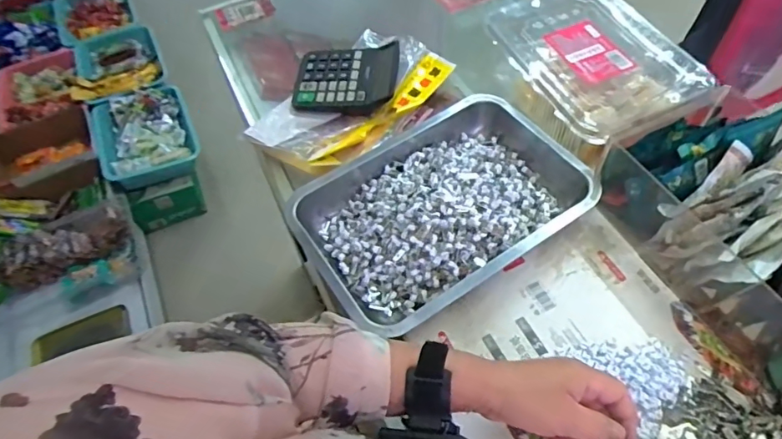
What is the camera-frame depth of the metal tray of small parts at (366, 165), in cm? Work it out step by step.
Edge pixels: (323, 280), (545, 132)
Physical size across the view ≈ 30.3 cm
Size in pixels = √((545 − 323)² + (280 − 132)²) = 267 px
Focal length ≈ 500 px
Depth = focal length × physical size / size in pixels = 500 × 30.3 / 267 = 56.7 cm
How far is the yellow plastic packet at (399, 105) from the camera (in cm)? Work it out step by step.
Edge pixels: (326, 166), (445, 59)
Physical size across the view ≈ 21.4 cm
Size in pixels = √((445 − 326)² + (166 − 59)²) = 160 px
Depth = focal length × physical size / size in pixels = 500 × 21.4 / 160 = 66.9 cm
